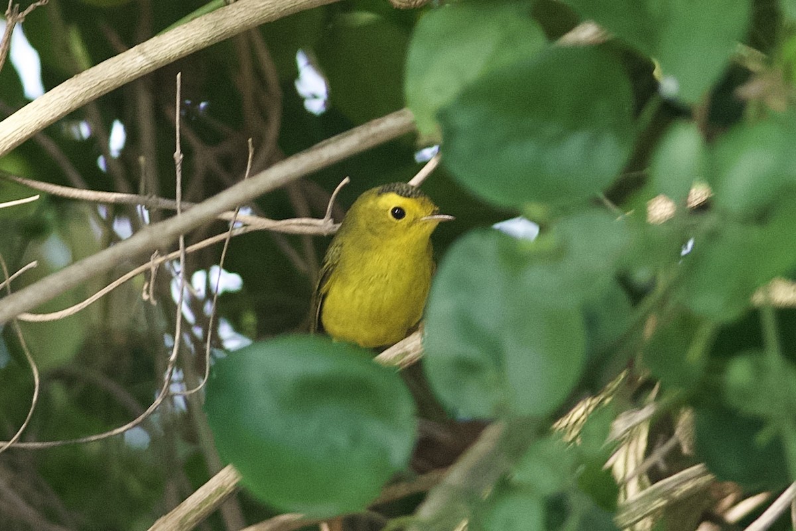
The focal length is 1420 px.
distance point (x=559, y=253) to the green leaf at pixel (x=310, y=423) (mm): 95
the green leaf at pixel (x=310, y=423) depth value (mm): 434
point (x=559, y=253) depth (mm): 403
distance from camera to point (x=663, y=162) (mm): 403
